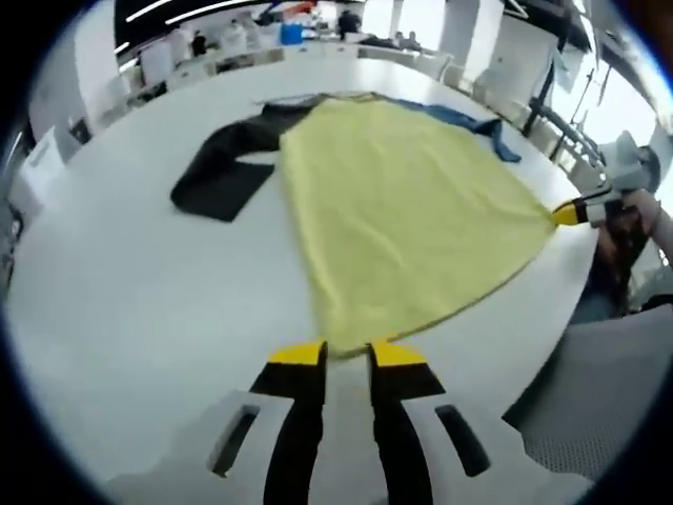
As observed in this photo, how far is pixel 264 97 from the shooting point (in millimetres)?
375

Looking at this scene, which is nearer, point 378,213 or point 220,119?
point 378,213

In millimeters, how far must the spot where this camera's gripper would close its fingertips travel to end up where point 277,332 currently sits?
43

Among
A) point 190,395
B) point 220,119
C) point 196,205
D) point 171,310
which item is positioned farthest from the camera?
point 220,119

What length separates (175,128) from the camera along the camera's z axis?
30.3 cm

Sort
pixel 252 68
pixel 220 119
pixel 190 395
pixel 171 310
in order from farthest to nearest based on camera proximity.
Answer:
pixel 252 68
pixel 220 119
pixel 171 310
pixel 190 395

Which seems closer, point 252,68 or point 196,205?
point 196,205

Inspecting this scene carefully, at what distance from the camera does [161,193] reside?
198 millimetres

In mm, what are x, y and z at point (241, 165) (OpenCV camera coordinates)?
(-119, -94, 225)

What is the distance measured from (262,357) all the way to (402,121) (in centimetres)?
38.2

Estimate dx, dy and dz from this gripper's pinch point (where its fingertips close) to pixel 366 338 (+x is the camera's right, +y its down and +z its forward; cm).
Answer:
(1.7, 0.9, 1.2)

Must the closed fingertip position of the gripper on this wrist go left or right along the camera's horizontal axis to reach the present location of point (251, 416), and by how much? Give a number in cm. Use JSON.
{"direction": "left", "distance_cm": 2.8}

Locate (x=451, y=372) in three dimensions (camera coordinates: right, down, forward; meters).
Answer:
(0.074, 0.087, 0.124)

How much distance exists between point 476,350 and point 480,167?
26.6cm

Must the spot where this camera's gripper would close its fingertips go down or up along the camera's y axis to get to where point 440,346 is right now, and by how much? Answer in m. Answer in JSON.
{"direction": "down", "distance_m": 0.019}

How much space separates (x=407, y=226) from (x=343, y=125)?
197 millimetres

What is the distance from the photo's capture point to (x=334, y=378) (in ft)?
0.396

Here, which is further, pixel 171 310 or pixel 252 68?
pixel 252 68

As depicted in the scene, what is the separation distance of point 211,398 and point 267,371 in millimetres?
73

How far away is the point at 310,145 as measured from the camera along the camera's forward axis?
25.7 centimetres

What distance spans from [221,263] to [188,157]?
0.669 ft

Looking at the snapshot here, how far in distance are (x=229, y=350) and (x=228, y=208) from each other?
12.9 cm

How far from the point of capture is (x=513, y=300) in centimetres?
15.9

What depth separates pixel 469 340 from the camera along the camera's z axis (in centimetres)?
13.8

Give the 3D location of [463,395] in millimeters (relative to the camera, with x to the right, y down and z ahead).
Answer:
(83, 103, 114)

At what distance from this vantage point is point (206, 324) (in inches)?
5.08

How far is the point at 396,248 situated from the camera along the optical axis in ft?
0.587
